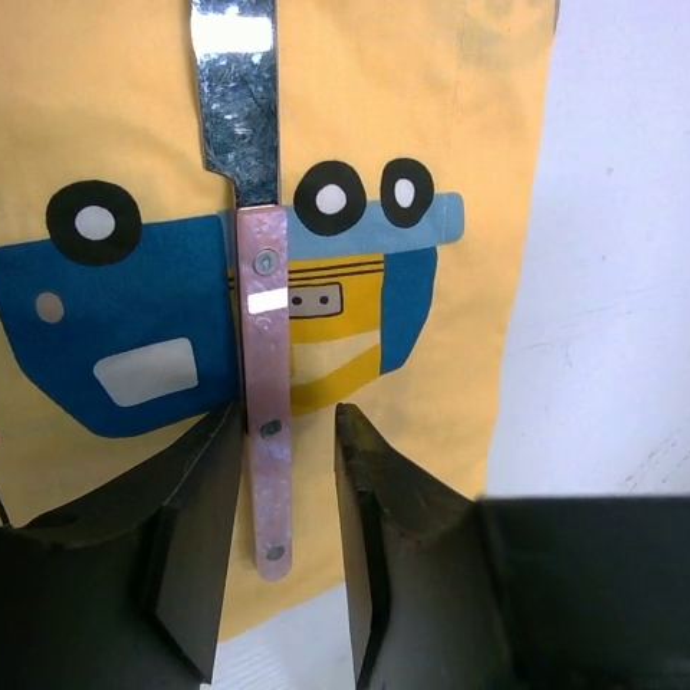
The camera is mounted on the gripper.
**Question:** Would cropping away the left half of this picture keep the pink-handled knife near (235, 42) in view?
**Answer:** No

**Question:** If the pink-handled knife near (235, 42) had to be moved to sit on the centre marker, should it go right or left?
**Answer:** Right

